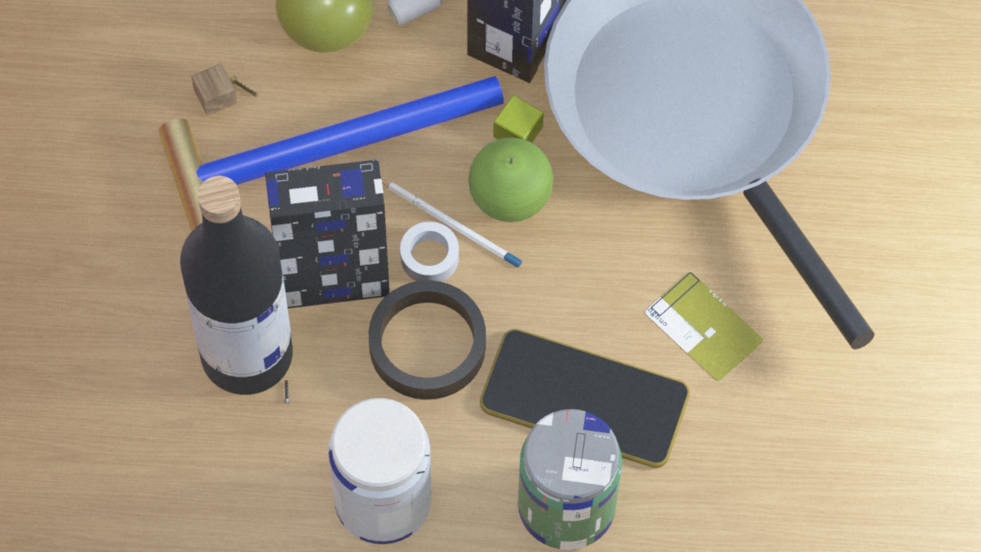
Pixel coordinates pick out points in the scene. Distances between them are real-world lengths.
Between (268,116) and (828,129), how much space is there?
474mm

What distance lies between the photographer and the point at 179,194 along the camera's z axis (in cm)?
245.9

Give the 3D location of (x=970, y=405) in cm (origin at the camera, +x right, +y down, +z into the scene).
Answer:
(39.1, 10.5, 240.5)

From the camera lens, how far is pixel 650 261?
2454 millimetres

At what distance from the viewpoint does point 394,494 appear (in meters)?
2.247

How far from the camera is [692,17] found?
2.543 meters

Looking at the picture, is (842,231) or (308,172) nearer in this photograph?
(308,172)

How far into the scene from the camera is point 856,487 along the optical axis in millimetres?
2376

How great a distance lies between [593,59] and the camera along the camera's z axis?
252.6 centimetres

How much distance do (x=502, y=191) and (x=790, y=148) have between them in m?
0.248

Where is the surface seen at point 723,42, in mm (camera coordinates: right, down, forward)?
(200, -200, 2533)

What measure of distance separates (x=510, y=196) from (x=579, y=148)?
0.251 ft

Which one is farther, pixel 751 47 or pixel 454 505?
pixel 751 47

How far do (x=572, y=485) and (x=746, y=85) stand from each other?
1.469 feet

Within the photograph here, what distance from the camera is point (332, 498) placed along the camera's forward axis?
236.9 cm

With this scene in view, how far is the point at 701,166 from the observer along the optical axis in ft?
8.155

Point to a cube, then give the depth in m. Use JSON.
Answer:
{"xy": [214, 89], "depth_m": 2.484}
